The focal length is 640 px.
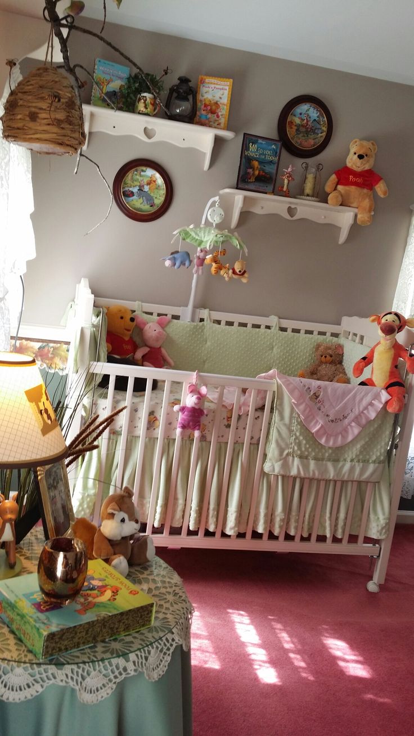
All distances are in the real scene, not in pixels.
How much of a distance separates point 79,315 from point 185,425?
2.01ft

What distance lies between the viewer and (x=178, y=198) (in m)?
3.09

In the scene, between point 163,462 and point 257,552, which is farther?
point 257,552

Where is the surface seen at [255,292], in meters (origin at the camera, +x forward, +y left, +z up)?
(3.24, -0.24, 0.38)

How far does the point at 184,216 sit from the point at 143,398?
109 centimetres

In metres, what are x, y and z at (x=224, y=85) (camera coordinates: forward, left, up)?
(2.96, -0.08, 1.31)

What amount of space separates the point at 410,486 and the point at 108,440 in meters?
1.85

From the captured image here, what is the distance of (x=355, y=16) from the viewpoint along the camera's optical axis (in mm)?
2621

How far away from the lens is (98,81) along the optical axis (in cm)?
280

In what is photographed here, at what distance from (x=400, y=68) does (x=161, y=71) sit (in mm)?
1152

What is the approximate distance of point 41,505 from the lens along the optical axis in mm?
1195

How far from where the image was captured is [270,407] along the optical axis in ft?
7.63

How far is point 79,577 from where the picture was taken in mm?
1019

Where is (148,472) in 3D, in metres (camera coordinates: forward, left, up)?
(2.34, 0.21, -0.38)

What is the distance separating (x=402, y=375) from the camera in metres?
2.46

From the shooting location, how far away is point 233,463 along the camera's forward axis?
7.80 ft

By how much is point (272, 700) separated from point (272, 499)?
759 millimetres

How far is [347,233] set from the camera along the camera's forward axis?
10.6 feet

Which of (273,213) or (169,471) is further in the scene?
(273,213)

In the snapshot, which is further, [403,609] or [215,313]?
[215,313]

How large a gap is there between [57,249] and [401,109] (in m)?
1.85
